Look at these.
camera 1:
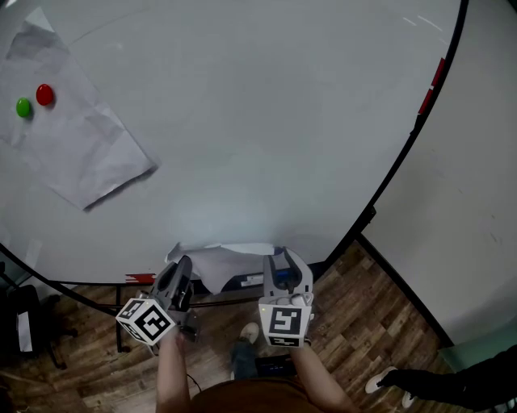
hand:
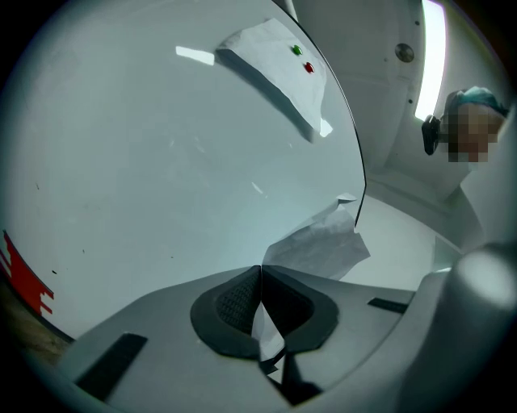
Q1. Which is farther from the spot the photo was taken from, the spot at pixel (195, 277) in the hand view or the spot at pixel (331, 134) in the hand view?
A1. the spot at pixel (331, 134) in the hand view

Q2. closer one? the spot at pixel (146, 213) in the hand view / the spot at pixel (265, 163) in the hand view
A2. the spot at pixel (146, 213) in the hand view

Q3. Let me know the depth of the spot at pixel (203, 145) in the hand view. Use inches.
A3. 3.9 in

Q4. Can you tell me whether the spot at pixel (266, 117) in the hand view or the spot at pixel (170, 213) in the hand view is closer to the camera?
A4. the spot at pixel (170, 213) in the hand view

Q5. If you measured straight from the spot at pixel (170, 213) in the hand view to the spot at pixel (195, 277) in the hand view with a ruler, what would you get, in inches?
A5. 3.0 in

